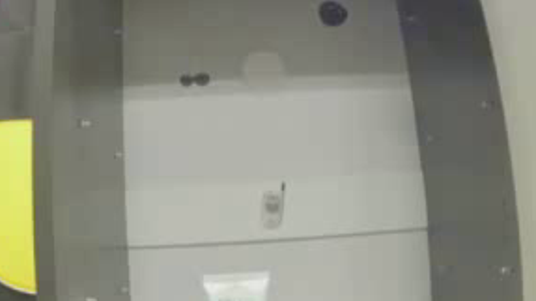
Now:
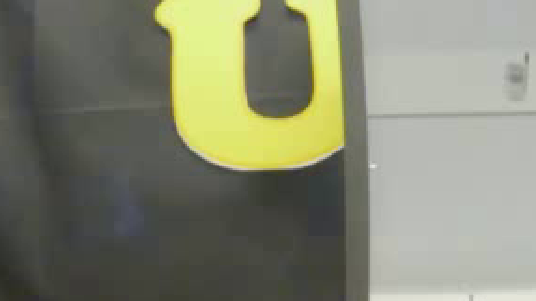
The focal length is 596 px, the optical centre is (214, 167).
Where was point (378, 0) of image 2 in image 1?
[140, 137]
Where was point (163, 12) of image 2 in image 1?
out of view
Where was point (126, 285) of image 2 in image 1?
out of view
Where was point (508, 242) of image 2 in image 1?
out of view
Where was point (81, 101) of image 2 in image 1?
out of view
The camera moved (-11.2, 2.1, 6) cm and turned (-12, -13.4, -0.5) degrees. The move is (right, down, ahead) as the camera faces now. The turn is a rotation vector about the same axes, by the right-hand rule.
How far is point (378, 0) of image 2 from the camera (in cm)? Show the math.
In image 1: (140, 137)
Lens distortion: too large to triangulate
Depth ≈ 65.3 cm
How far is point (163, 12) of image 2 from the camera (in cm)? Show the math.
In image 1: out of view, so can't triangulate
Depth ≈ 92.9 cm
